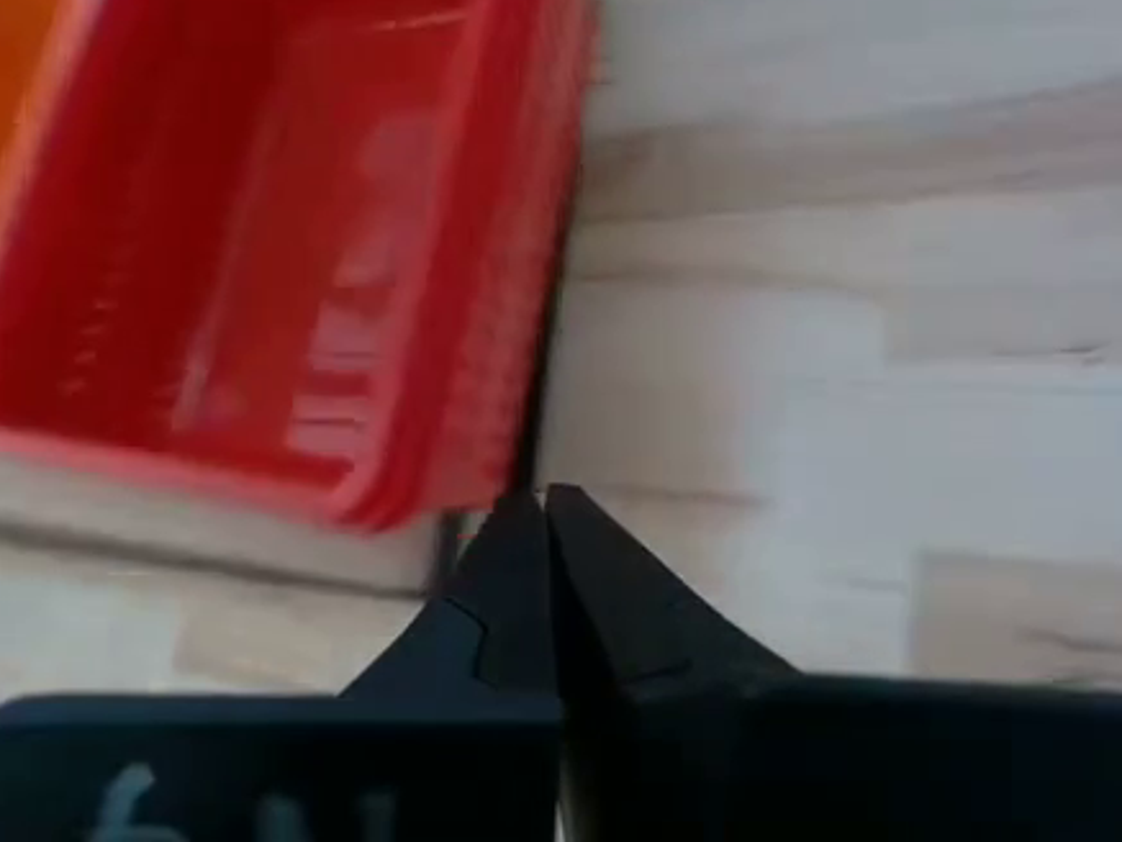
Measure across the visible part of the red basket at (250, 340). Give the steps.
True size ≈ 14.5 cm
Edge pixels: (48, 132), (552, 241)
Apparent size = sqrt((552 - 48)^2 + (241 - 132)^2) = 516 px
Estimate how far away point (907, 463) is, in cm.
19.5
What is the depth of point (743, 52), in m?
0.249
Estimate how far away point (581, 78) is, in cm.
26.2
